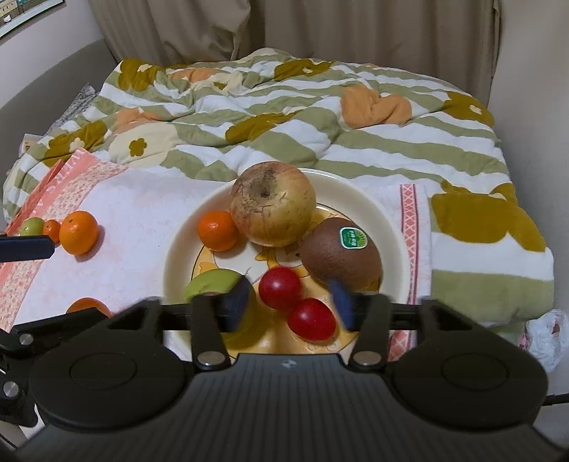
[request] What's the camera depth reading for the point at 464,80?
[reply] Around 37.2 inches
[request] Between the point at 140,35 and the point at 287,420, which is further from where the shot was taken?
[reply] The point at 140,35
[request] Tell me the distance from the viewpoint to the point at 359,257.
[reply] Around 7.3 inches
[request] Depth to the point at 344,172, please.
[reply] Around 22.8 inches
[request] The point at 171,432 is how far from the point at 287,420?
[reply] Around 0.8 inches
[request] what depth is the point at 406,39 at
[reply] Around 36.3 inches
